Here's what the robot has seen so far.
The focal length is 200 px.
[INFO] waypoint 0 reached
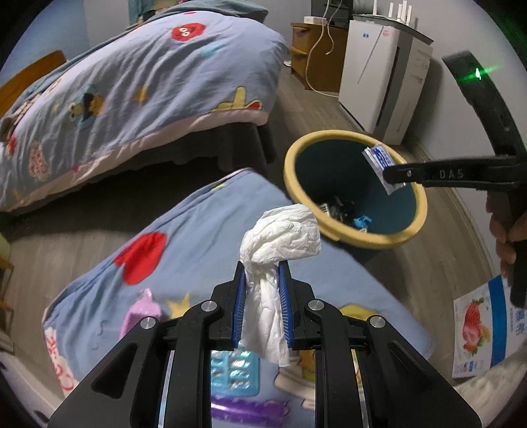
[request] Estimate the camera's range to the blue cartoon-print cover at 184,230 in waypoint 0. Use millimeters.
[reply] 273 mm.
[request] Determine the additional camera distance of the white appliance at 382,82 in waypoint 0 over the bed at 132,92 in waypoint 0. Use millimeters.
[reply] 252 mm.
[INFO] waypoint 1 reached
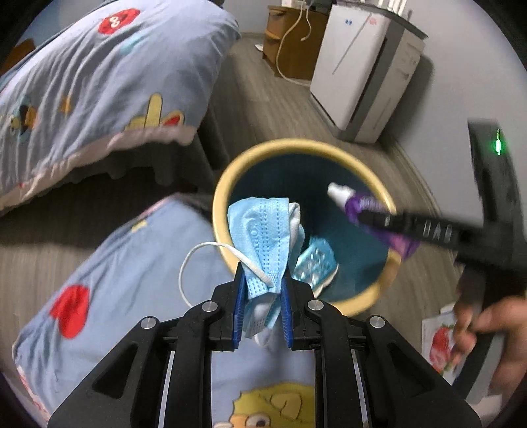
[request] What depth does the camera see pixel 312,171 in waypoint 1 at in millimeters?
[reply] 334 mm.
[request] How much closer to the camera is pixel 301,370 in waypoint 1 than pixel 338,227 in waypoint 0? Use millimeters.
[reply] 71 mm.
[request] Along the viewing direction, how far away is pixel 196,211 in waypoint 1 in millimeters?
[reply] 263 mm.
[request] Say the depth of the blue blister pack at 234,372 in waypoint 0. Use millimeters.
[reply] 168 mm.
